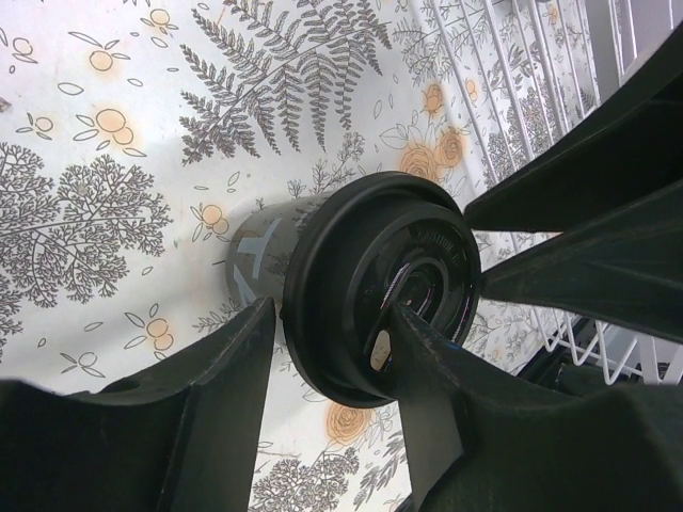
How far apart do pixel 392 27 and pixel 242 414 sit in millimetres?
257

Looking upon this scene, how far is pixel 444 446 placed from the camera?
72 mm

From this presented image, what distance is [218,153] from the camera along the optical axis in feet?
0.68

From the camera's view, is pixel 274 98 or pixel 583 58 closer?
pixel 274 98

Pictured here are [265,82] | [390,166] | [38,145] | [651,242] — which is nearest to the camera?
[651,242]

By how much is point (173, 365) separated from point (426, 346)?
0.06m

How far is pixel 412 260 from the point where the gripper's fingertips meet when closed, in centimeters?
3.4

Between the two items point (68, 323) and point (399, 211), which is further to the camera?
point (68, 323)

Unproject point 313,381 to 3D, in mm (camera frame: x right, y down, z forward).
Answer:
(-7, 40, 137)

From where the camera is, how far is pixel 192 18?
7.62 inches

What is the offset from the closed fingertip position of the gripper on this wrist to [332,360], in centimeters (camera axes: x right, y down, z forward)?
(0.1, 1.4, -1.5)

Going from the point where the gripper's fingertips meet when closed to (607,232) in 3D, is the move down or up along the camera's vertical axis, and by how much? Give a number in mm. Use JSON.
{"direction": "up", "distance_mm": 27}

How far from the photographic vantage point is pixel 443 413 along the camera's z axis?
0.07 m

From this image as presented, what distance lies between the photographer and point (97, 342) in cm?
18.6

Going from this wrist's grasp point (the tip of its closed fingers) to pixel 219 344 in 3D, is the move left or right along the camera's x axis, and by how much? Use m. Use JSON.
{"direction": "left", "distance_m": 0.026}

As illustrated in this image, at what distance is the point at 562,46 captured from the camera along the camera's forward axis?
396 mm

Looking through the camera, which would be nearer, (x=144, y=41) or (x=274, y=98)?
(x=144, y=41)

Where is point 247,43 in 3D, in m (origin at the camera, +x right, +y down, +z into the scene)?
(-0.044, -0.110, 0.211)

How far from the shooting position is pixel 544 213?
0.18m

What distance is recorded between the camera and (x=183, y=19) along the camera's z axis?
191 mm

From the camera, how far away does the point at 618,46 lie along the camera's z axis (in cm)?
45.8

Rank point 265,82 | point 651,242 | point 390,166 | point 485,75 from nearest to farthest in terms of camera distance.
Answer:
1. point 651,242
2. point 265,82
3. point 390,166
4. point 485,75

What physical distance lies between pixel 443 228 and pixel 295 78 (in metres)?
0.13

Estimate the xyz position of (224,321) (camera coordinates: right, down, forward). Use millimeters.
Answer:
(-57, 33, 222)

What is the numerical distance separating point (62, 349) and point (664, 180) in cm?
25.7

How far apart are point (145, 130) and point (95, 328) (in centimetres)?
9.1

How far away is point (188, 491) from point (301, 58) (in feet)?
0.72
